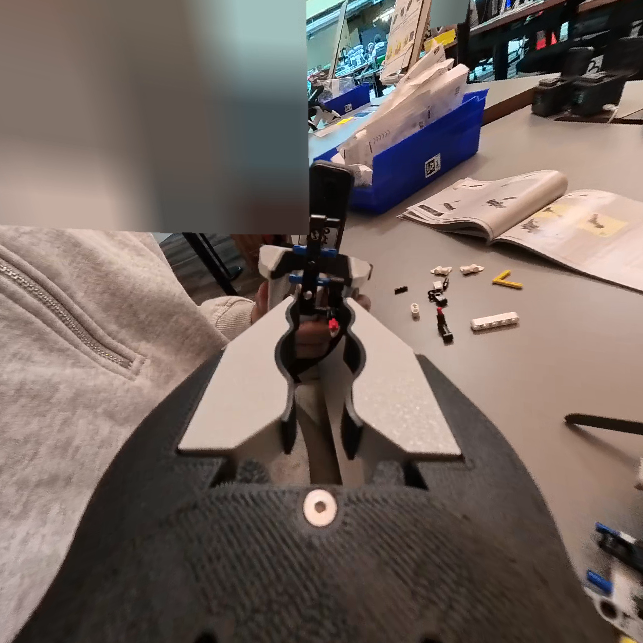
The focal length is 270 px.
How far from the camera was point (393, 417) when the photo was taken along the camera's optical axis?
7.1 cm

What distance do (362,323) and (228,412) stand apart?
60 millimetres

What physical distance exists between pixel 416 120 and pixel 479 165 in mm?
152

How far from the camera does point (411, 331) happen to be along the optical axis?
288 millimetres

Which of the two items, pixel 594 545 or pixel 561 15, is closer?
pixel 594 545

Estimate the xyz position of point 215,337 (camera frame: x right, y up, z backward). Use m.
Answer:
(-0.100, -0.015, -0.255)

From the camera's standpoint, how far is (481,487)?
57 millimetres

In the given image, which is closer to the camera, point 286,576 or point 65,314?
point 286,576

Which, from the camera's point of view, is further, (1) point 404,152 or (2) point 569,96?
(2) point 569,96

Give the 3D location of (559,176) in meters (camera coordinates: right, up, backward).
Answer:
(0.299, 0.182, -0.339)

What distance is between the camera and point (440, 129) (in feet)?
1.58

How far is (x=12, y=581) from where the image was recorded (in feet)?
0.31

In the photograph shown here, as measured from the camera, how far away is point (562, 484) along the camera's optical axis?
16.2 cm

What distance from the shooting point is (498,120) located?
65.5 centimetres

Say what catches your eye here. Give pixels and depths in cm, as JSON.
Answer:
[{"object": "open instruction booklet", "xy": [521, 215], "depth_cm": 33.8}, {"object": "white beam", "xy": [494, 322], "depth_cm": 25.2}, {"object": "sub-assembly", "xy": [310, 268], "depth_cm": 14.1}]

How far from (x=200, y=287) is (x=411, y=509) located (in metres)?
2.61

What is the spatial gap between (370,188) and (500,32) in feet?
9.12

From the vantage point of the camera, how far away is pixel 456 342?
10.17 inches
